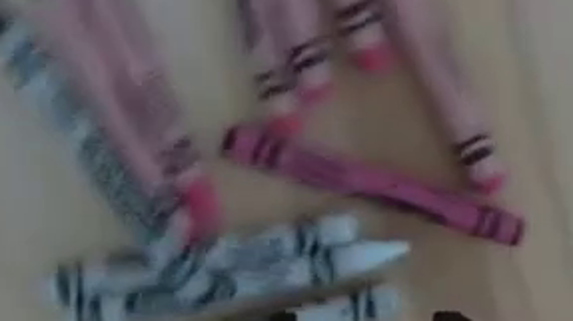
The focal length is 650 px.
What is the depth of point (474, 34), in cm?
16.8
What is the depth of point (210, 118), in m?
0.17
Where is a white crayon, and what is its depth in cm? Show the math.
Position in the image: (108, 312)
Edges: (73, 320), (410, 248)
Size in the image = sqrt((410 - 73)^2 + (320 - 248)^2) = 345 px
True size ≈ 9.0 cm
Distance = focal length * true size / size in the image = 650 * 9.0 / 345 = 17.0 cm
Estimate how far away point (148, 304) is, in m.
0.17
